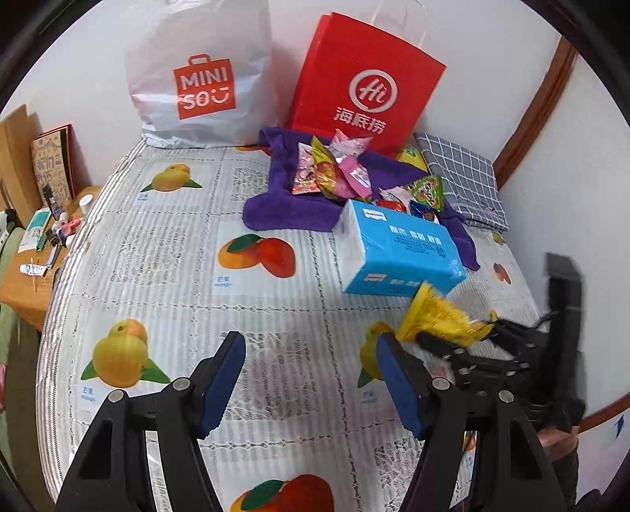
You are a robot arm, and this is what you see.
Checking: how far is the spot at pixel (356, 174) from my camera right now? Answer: roughly 27.4cm
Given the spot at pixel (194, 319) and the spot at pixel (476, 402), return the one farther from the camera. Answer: the spot at pixel (194, 319)
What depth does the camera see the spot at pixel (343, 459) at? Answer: roughly 15.7cm
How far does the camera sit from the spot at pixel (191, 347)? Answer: roughly 17.7cm
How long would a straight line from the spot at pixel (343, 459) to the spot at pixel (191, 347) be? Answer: roughly 15.8cm
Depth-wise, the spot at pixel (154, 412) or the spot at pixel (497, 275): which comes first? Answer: the spot at pixel (154, 412)
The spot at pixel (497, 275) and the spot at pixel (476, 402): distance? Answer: roughly 46.0cm
